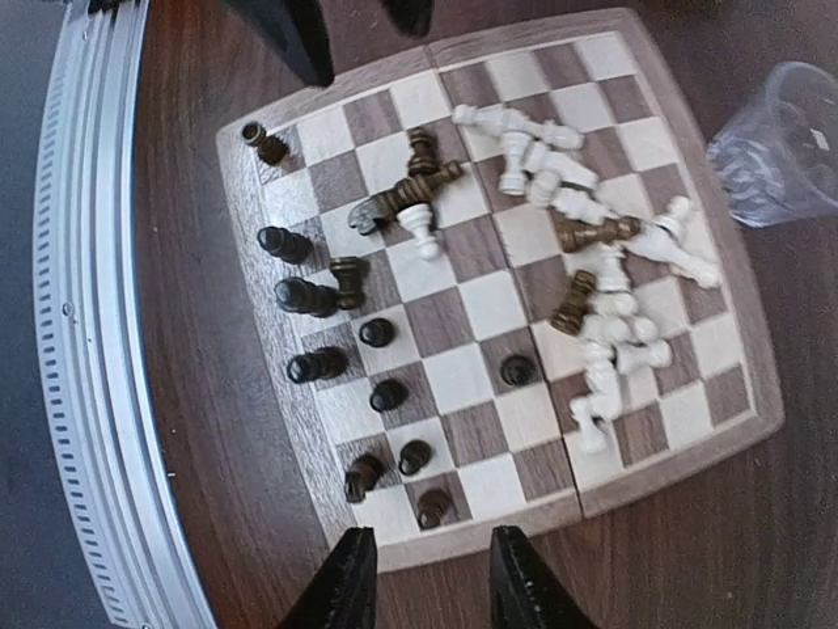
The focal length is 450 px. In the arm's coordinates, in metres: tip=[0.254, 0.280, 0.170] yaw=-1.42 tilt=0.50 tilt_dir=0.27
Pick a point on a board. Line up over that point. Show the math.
Board: pixel (466, 308)
Where the gripper would land: (448, 437)
Offset right in the picture ≈ 0.010 m
Offset up in the picture ≈ 0.067 m
Picture right, in the arm's axes = (cos(yaw), sin(yaw)) = (cos(-1.42), sin(-1.42)) = (0.150, -0.989)
Picture up, in the arm's axes = (-sin(yaw), cos(yaw)) = (0.989, 0.150)
Move = offset right × picture right + offset up × picture up = 0.010 × (0.150, -0.989) + 0.067 × (0.989, 0.150) = (0.068, 0.000) m
Goal = tip + move = (0.254, 0.280) + (0.068, 0.000) = (0.322, 0.280) m
Distance to move = √(0.068² + 0.000²) = 0.068 m
Lined up before moving (within 0.02 m)? 0.068 ≥ 0.02, so no
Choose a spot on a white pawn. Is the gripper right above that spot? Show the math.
White pawn: pixel (417, 216)
Where the gripper would land: (448, 437)
Offset right in the picture ≈ -0.013 m
Offset up in the picture ≈ 0.111 m
Picture right, in the arm's axes = (cos(yaw), sin(yaw)) = (cos(-1.42), sin(-1.42)) = (0.150, -0.989)
Picture up, in the arm's axes = (-sin(yaw), cos(yaw)) = (0.989, 0.150)
Move = offset right × picture right + offset up × picture up = -0.013 × (0.150, -0.989) + 0.111 × (0.989, 0.150) = (0.108, 0.030) m
Goal = tip + move = (0.254, 0.280) + (0.108, 0.030) = (0.362, 0.310) m
Distance to move = √(0.108² + 0.030²) = 0.112 m
Lined up (within 0.02 m)? 0.112 ≥ 0.02, so no
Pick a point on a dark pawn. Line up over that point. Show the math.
Dark pawn: pixel (286, 245)
Where the gripper would land: (448, 437)
Offset right in the picture ≈ -0.078 m
Offset up in the picture ≈ 0.098 m
Picture right, in the arm's axes = (cos(yaw), sin(yaw)) = (cos(-1.42), sin(-1.42)) = (0.150, -0.989)
Picture up, in the arm's axes = (-sin(yaw), cos(yaw)) = (0.989, 0.150)
Move = offset right × picture right + offset up × picture up = -0.078 × (0.150, -0.989) + 0.098 × (0.989, 0.150) = (0.085, 0.092) m
Goal = tip + move = (0.254, 0.280) + (0.085, 0.092) = (0.339, 0.372) m
Distance to move = √(0.085² + 0.092²) = 0.125 m
Lined up before moving (within 0.02 m)? 0.125 ≥ 0.02, so no
